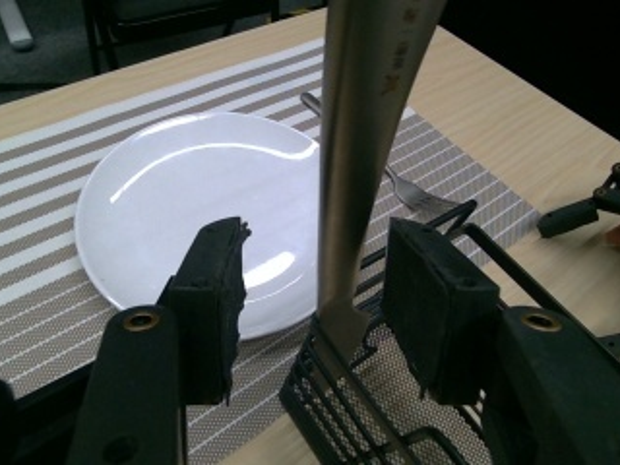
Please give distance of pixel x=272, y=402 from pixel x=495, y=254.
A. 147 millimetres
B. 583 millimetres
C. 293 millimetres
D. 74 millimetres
A. 147 millimetres
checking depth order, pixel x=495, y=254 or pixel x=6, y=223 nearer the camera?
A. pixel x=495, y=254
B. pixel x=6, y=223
A. pixel x=495, y=254
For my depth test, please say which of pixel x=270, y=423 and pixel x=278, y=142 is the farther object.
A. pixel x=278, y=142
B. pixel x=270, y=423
A. pixel x=278, y=142
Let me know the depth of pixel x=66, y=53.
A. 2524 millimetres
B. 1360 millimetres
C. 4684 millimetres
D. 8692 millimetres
B. 1360 millimetres
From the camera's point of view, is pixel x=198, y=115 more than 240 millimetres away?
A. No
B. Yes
B. Yes
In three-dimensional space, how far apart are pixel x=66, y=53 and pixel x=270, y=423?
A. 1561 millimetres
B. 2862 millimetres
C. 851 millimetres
A. 1561 millimetres
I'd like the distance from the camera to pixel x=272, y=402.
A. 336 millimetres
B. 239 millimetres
B. 239 millimetres
